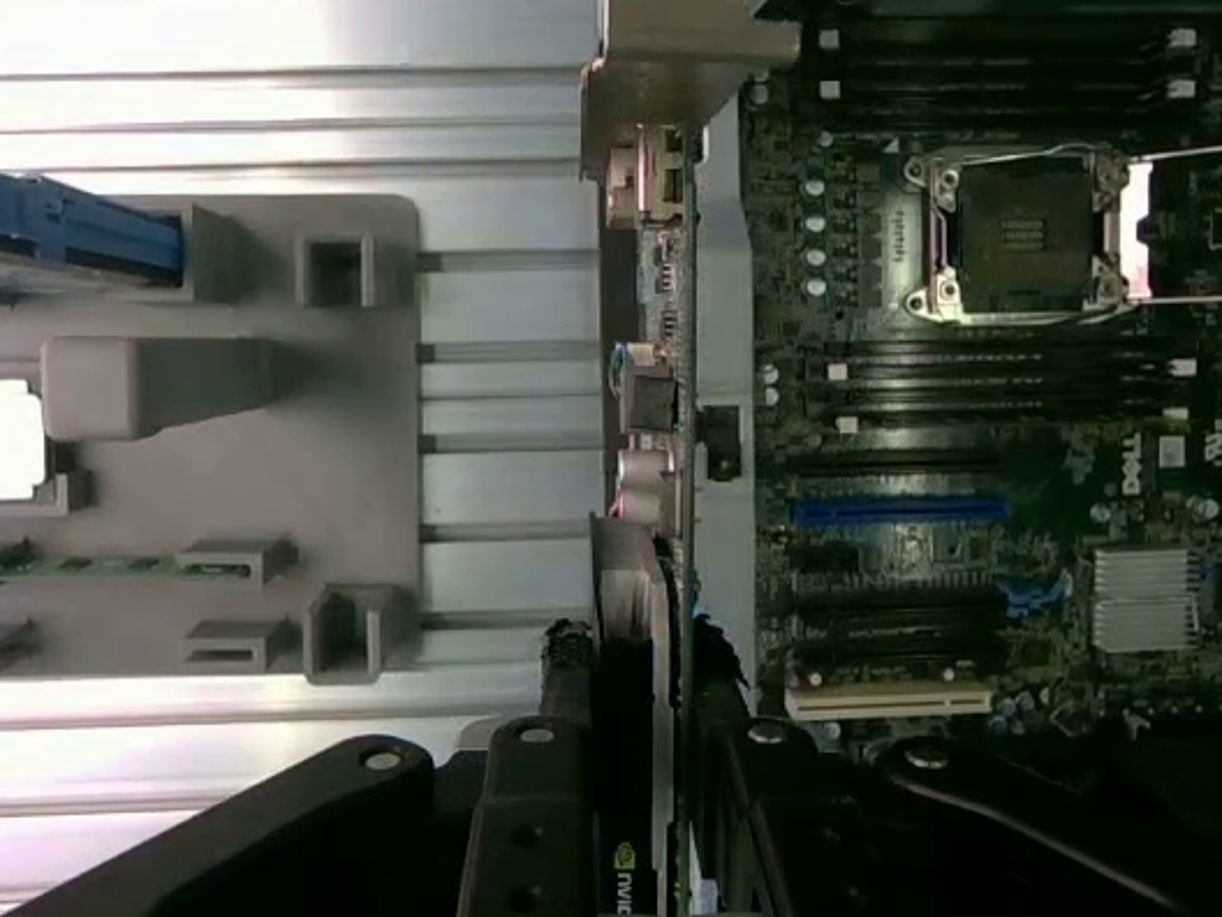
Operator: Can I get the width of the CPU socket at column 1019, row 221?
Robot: 8 cm
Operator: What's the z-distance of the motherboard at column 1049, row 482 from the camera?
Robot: 39 cm or so.
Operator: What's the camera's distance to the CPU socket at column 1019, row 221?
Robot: That's 38 cm.
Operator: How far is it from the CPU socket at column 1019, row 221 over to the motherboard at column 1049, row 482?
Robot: Around 11 cm.
